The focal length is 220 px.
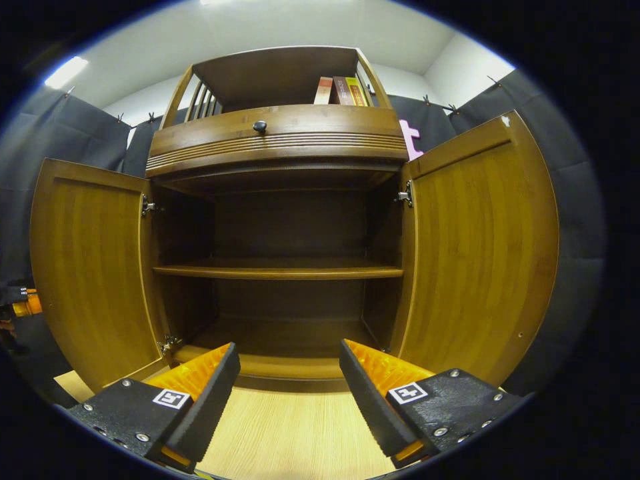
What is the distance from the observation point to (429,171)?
0.963 ft

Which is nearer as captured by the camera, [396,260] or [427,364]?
[427,364]

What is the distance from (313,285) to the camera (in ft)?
2.521

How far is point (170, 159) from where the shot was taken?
342 millimetres

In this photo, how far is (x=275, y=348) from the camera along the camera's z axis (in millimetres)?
546

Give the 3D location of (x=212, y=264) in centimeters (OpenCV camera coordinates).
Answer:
(-26.7, 6.9, 48.0)

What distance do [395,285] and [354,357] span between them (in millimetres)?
347

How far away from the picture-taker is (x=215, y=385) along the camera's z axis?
0.260ft

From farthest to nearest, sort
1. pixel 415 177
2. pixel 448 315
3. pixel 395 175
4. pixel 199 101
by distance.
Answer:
1. pixel 199 101
2. pixel 395 175
3. pixel 415 177
4. pixel 448 315

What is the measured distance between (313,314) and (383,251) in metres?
0.412

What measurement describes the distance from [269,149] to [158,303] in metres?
0.475

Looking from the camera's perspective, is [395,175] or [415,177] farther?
[395,175]

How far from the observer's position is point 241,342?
0.562 m

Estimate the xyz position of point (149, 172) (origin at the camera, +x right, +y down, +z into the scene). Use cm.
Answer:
(-36.7, -17.9, 33.7)

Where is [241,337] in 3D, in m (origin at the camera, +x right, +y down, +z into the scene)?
(-0.247, 0.365, 0.598)

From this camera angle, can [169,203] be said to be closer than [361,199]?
Yes

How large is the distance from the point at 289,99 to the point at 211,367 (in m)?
1.012

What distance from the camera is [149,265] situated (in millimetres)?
367

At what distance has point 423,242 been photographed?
334 mm

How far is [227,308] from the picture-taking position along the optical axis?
0.747 m

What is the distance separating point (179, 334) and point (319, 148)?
636 millimetres

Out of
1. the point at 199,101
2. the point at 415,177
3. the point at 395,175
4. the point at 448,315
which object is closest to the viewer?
the point at 448,315

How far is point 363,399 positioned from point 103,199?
1.682 feet
